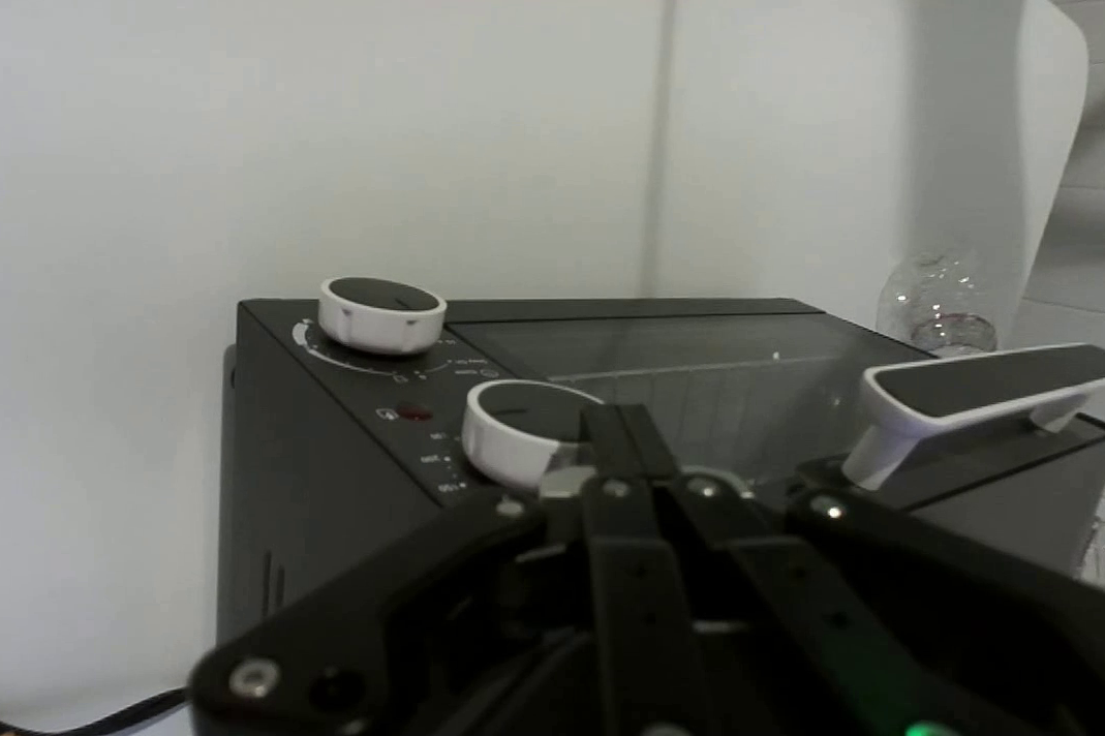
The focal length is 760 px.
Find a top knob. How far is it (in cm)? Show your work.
Pixel: (379, 315)
Endpoints: (318, 304), (442, 329)
Apparent size = sqrt((442 - 318)^2 + (329 - 304)^2) = 126 px
Physical size ≈ 3.9 cm
Depth = focal length * physical size / apparent size = 760 * 3.9 / 126 = 23.5 cm
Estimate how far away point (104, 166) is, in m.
0.25
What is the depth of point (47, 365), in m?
0.26
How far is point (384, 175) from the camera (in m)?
0.31
